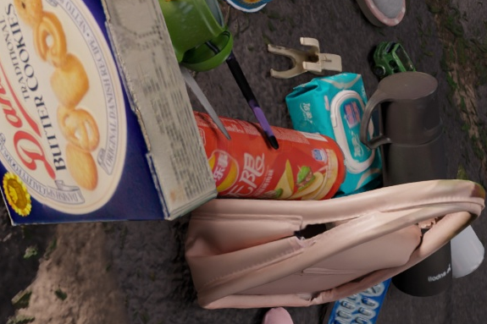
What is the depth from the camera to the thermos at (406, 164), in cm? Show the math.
Edge pixels: (394, 73), (420, 297)
Real size parallel to the image plane: about 23.6 cm
Size in pixels = sqrt((420 - 394)^2 + (297 - 73)^2) = 226 px
Focal length: about 780 px
Distance = focal length * real size / size in pixels = 780 * 23.6 / 226 = 81.5 cm
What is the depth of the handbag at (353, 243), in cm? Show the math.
Edge pixels: (185, 243), (480, 215)
Real size parallel to the image plane: about 24.5 cm
Size in pixels = sqrt((480 - 185)^2 + (243 - 215)^2) = 296 px
Distance = focal length * real size / size in pixels = 780 * 24.5 / 296 = 64.6 cm
